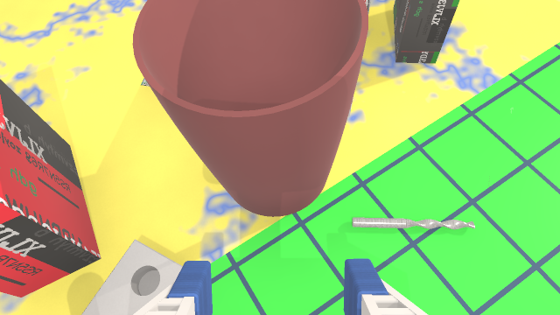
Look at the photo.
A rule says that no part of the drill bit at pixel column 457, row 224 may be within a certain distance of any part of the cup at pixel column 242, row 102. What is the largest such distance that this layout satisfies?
2.0 cm
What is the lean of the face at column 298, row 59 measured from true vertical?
5°
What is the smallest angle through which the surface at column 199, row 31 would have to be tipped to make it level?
86°
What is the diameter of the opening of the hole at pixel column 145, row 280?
1.3 cm
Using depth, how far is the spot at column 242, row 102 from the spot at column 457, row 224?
11.6 cm
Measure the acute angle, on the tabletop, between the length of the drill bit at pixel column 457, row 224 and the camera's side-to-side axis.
3°
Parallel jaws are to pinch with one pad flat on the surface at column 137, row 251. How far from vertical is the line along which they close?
0°
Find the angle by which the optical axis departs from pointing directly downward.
29°
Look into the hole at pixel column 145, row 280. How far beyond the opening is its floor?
0.9 cm
